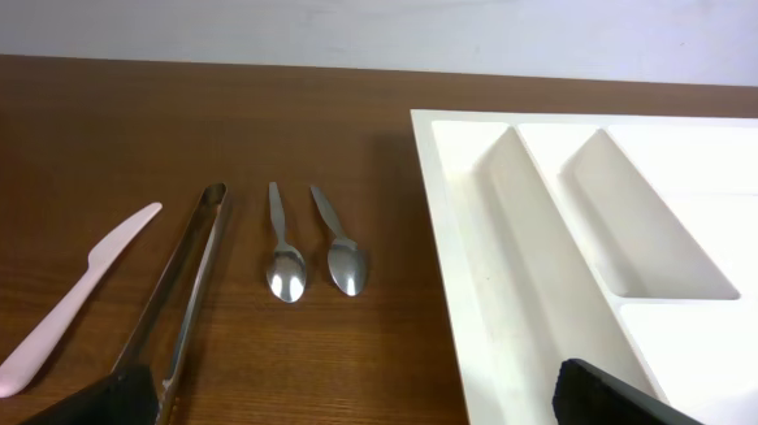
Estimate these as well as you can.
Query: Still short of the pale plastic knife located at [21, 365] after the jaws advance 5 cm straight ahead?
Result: yes
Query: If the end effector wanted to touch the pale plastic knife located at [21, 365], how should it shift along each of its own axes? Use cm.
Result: left by 19.5 cm, down by 10.2 cm, forward by 11.2 cm
